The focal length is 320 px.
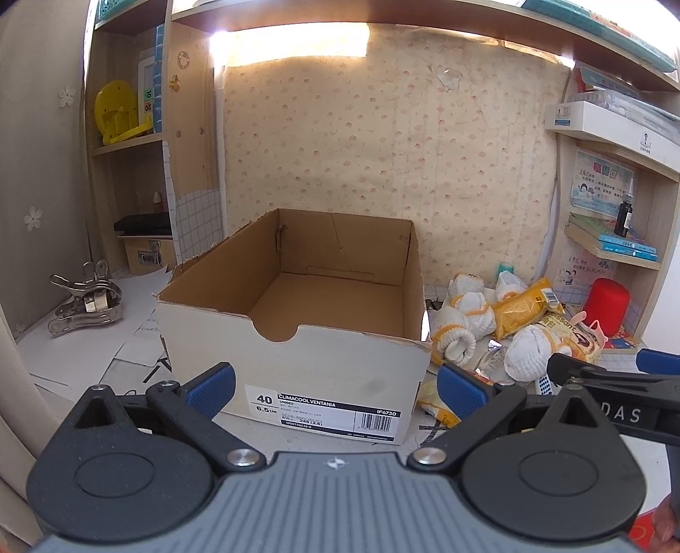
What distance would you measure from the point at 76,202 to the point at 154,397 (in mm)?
537

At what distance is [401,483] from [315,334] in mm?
170

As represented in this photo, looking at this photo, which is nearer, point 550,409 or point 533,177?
point 550,409

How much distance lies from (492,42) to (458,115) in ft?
0.479

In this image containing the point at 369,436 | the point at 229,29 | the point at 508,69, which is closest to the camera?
the point at 369,436

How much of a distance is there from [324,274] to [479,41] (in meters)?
0.478

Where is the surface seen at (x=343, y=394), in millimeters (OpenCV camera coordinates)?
(6, 84, 239)

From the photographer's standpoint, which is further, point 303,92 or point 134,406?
point 303,92

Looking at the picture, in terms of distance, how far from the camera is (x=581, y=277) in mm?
454

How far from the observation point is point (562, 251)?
17.51 inches

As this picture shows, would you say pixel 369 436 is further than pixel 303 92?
No

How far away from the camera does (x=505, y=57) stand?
0.338 meters

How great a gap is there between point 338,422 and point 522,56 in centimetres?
56.3

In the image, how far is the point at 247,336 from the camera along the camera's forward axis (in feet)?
0.758

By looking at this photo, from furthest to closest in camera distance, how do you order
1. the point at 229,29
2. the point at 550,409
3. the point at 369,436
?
the point at 229,29 > the point at 369,436 > the point at 550,409

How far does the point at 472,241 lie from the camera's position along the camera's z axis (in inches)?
19.67

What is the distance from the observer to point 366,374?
0.226 meters

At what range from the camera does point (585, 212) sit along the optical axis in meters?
0.403

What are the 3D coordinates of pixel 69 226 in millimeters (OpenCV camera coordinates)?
(-455, -105, 390)

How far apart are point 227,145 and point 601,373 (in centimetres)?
58.3

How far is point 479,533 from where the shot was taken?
0.035 m

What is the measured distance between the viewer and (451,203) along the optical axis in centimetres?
47.6

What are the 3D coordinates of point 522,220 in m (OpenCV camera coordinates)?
(0.315, -0.113, 0.459)
